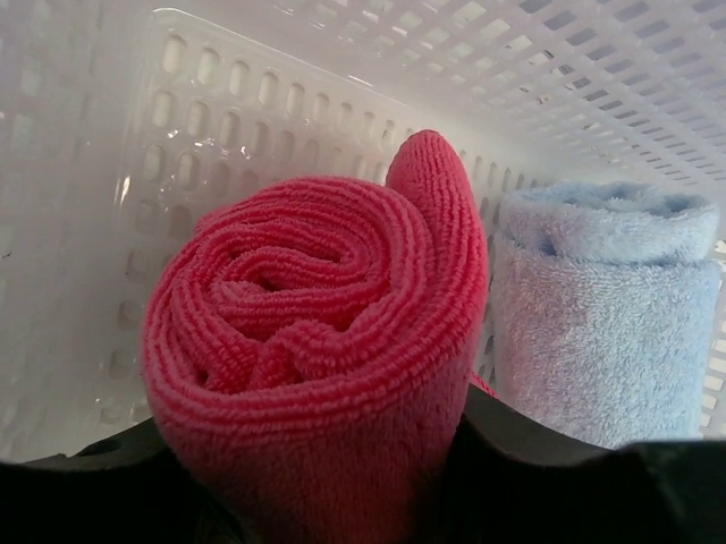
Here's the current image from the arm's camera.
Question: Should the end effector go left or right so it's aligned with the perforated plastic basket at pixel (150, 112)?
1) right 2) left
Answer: 2)

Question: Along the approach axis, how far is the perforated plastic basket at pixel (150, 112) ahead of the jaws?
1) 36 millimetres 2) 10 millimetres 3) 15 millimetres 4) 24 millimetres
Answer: 1)

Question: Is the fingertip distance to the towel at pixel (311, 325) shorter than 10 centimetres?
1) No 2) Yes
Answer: 2)

